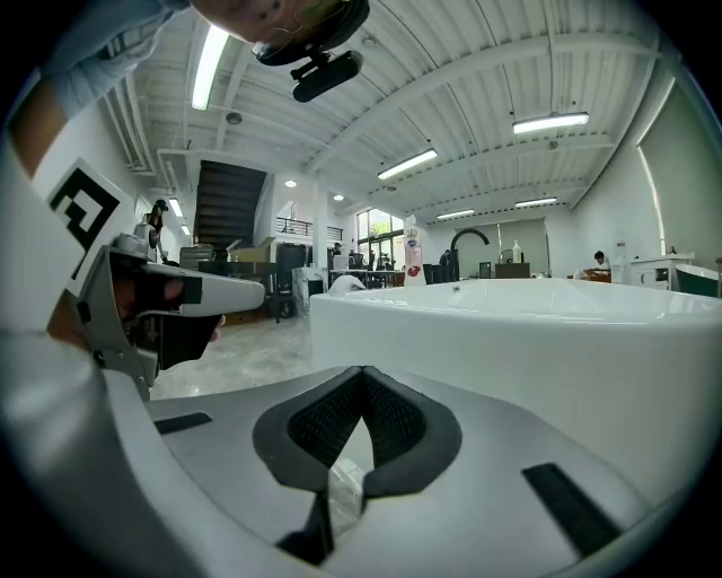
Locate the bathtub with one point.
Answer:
[530,339]

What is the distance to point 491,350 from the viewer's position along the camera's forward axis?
0.126 m

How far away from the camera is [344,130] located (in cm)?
208.2

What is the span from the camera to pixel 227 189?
2647 mm

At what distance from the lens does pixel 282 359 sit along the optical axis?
1149 millimetres

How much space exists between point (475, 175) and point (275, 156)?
4.116 m

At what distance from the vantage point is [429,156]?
89.76 inches

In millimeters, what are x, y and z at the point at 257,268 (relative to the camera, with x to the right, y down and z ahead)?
(-1442, -210, 2087)

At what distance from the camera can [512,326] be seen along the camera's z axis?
4.51 inches

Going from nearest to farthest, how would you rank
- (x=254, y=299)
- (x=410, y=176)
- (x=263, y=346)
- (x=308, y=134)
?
(x=254, y=299)
(x=263, y=346)
(x=308, y=134)
(x=410, y=176)

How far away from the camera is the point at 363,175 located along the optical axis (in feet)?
11.241

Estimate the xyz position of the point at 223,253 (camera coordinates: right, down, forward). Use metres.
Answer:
(-3.431, -0.738, 3.451)

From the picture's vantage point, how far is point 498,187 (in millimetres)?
3352

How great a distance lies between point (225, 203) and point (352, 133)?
2932mm

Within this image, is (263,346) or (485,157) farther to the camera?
(485,157)

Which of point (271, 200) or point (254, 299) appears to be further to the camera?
point (271, 200)

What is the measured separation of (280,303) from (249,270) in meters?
0.826

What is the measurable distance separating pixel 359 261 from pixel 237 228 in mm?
3171
